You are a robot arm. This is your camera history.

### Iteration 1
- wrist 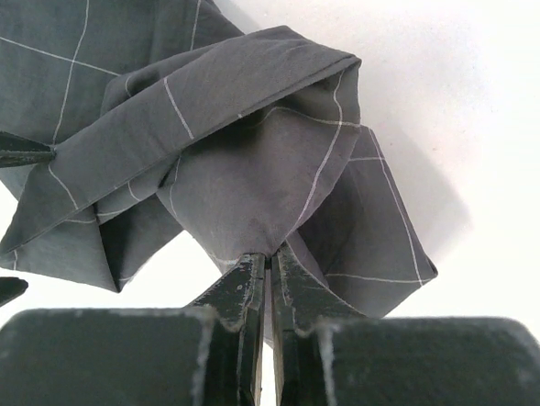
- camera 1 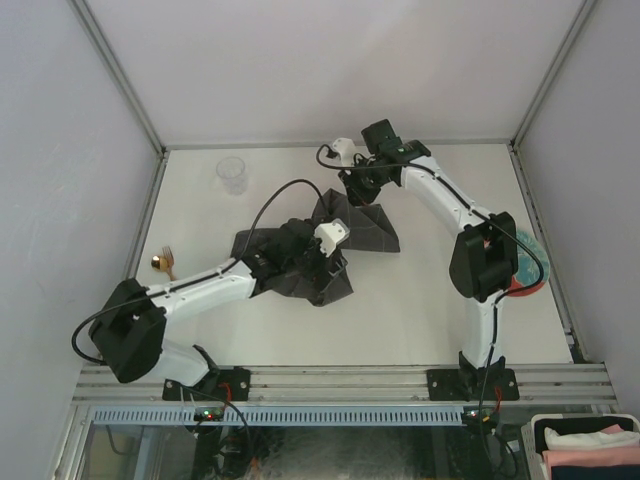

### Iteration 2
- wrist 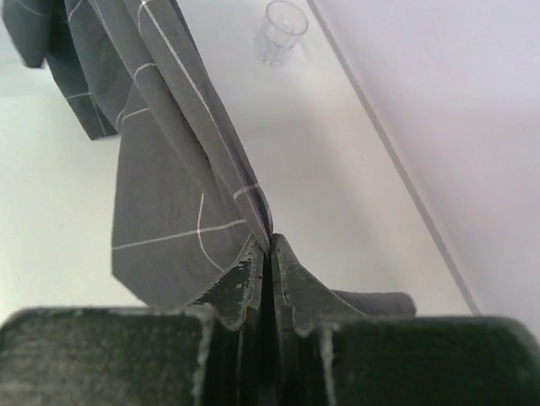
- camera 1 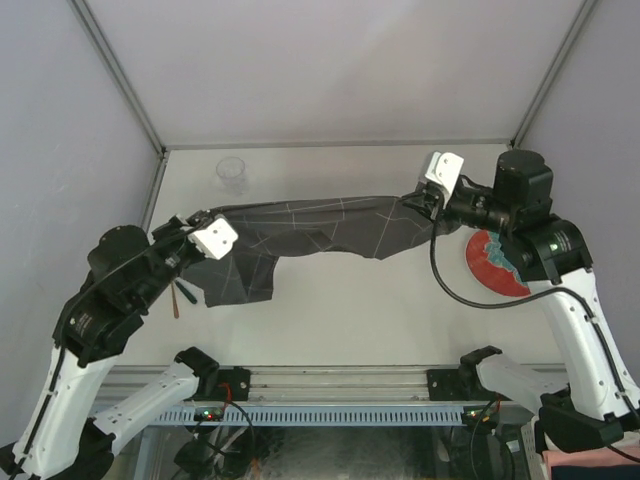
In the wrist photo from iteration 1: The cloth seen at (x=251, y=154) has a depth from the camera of 16.9 centimetres.
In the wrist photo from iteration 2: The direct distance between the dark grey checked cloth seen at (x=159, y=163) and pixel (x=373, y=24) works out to 68.5 centimetres.
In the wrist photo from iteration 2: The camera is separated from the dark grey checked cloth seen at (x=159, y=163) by 20.7 centimetres.
